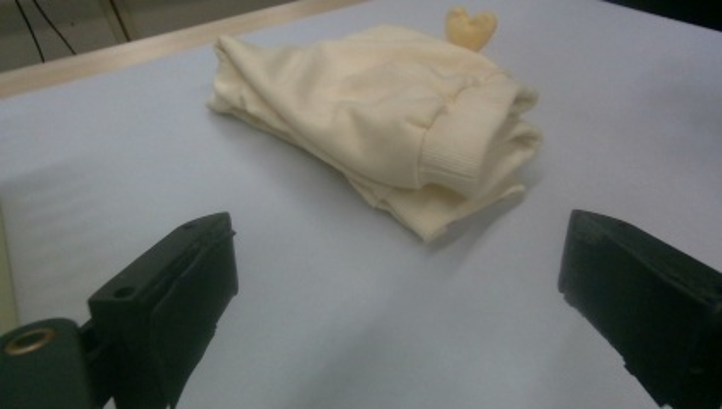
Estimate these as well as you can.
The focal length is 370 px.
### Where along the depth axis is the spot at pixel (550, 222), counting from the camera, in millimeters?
208 millimeters

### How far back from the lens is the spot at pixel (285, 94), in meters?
0.214 meters

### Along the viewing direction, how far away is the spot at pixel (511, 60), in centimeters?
34.3 centimeters

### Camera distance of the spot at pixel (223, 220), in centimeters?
8.9 centimeters

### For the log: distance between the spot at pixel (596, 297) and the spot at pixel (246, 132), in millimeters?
232 millimeters

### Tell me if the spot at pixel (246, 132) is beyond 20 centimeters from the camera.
yes

